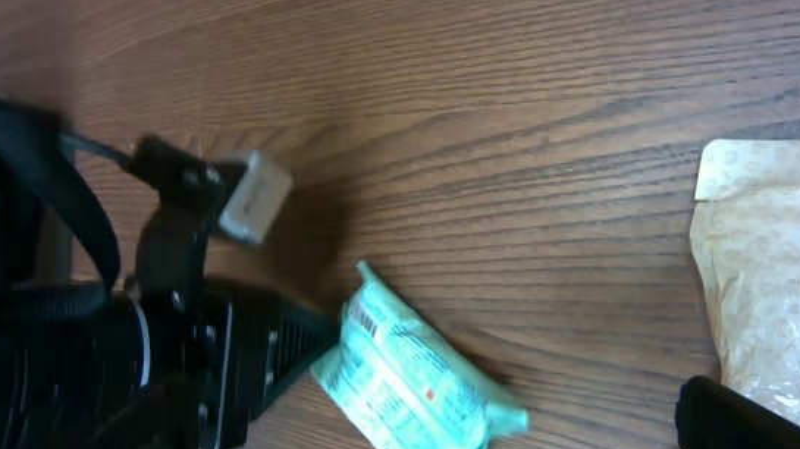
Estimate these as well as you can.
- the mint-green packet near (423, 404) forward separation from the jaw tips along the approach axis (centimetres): 12
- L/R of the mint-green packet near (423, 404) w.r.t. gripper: left
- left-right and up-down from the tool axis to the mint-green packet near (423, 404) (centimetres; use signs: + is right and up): -2, -12
